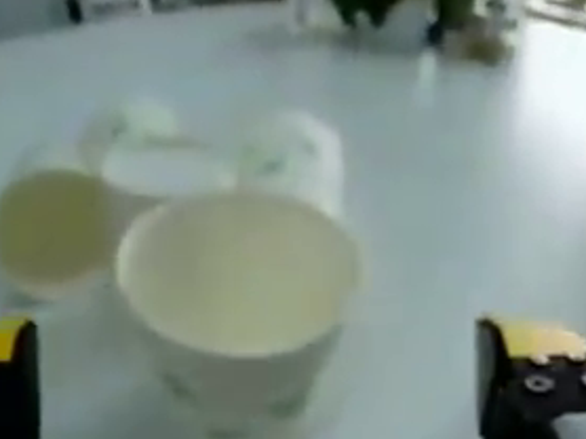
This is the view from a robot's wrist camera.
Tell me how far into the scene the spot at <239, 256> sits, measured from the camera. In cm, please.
14.9 centimetres from the camera.
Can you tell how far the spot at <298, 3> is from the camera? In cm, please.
Close to 82.6 centimetres.
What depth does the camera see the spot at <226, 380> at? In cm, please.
Looks like 11.1 centimetres.
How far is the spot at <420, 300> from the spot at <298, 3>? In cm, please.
75.4 centimetres or so.
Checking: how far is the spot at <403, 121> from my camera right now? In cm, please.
Roughly 47.6 centimetres from the viewpoint.
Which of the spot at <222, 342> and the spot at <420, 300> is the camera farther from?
The spot at <420, 300>, by depth.
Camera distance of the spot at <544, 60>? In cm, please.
Maybe 87.3 centimetres.
